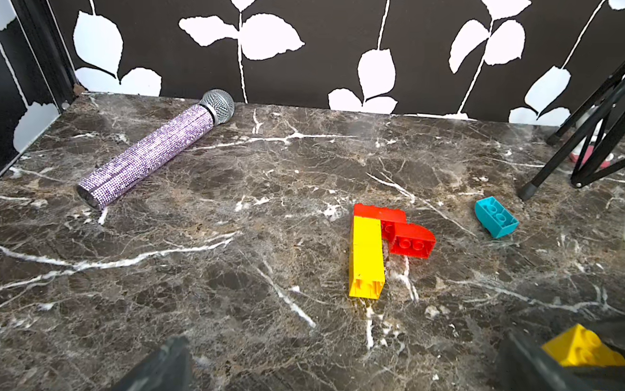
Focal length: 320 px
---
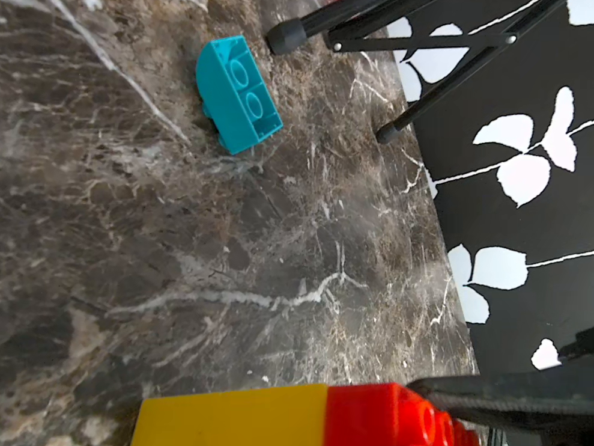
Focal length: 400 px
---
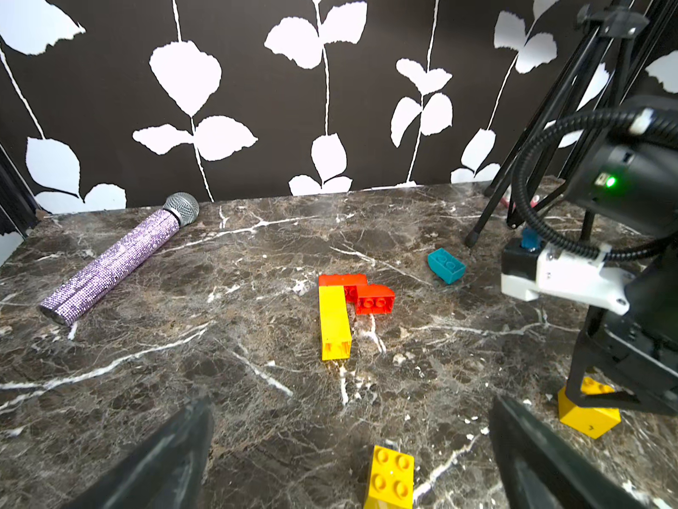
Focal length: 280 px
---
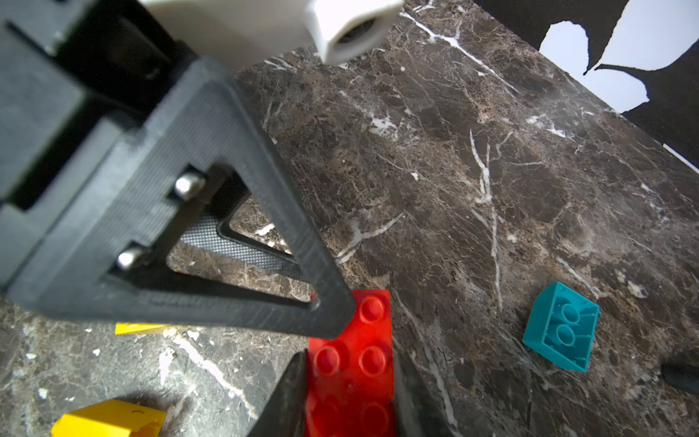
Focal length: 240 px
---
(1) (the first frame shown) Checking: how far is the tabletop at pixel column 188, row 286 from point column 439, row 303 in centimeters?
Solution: 25.8
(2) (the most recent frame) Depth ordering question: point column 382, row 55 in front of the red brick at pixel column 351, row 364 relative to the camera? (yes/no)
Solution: No
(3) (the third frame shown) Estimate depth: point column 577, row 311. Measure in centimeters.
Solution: 39.5
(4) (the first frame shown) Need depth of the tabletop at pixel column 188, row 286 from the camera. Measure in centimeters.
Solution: 33.6
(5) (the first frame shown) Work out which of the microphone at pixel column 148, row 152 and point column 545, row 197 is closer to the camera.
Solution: microphone at pixel column 148, row 152
